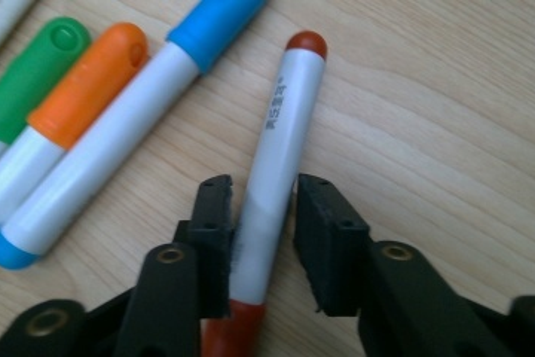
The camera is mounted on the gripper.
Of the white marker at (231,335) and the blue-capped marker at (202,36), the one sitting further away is the blue-capped marker.
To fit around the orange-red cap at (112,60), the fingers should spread 15 mm.
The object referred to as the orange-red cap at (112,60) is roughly 46 mm long.
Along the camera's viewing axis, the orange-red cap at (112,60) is 105 mm out.
